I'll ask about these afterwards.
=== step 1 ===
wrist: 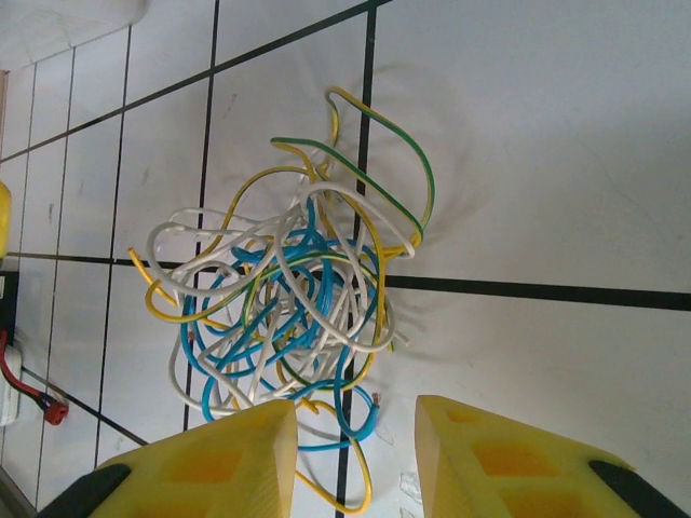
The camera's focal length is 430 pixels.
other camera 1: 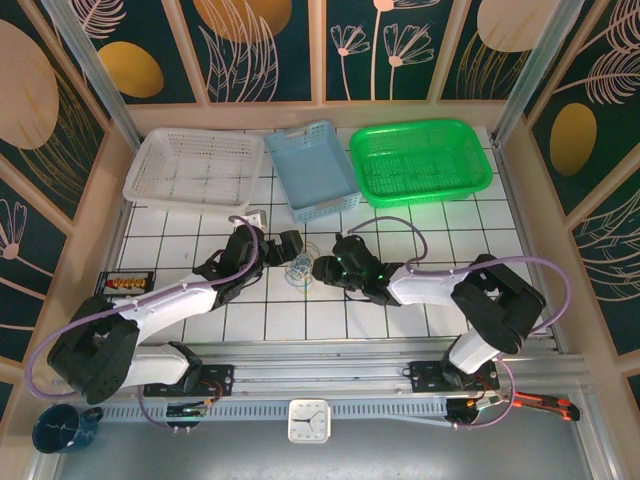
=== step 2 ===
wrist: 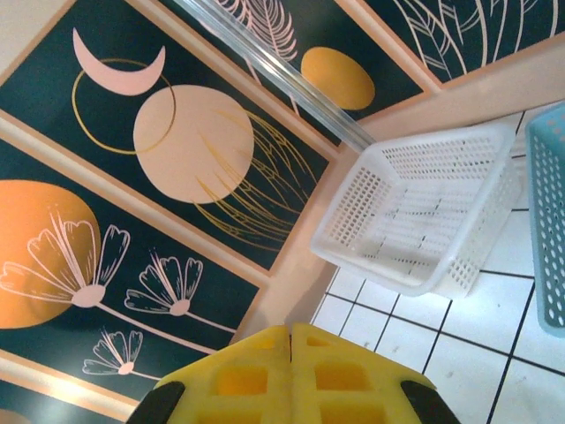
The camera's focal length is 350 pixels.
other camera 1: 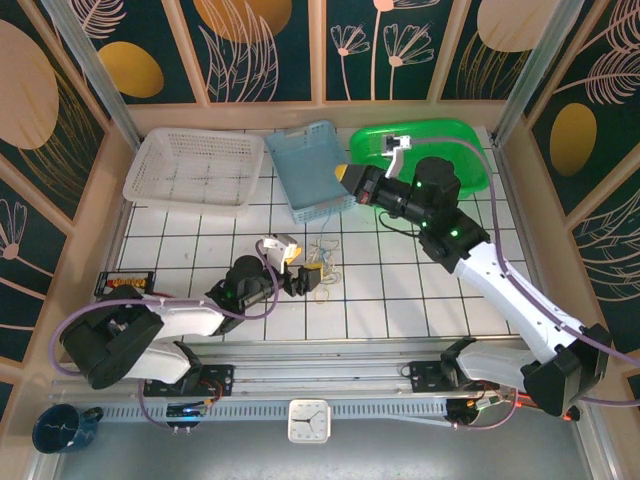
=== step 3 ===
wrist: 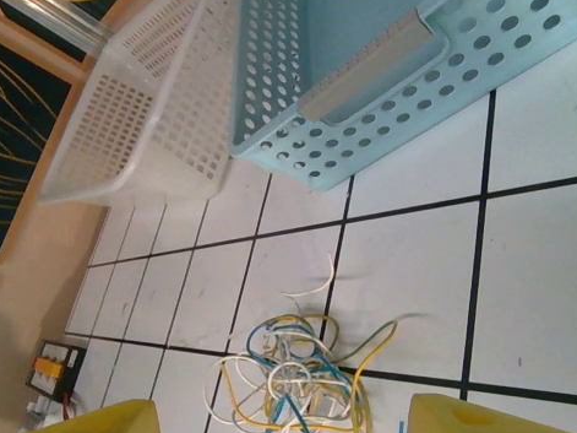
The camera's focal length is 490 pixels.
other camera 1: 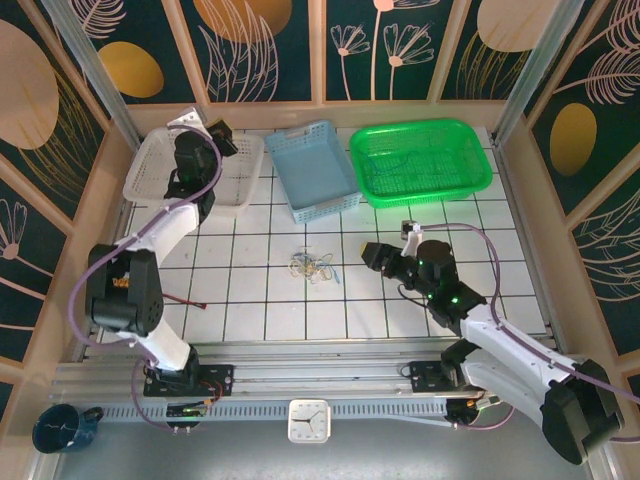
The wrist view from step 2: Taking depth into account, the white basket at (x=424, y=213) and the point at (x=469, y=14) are 0.319 metres apart.
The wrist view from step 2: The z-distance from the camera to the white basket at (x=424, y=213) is 0.641 metres.
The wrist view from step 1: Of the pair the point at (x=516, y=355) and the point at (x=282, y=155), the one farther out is the point at (x=282, y=155).
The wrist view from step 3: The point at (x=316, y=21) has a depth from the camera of 0.477 metres.
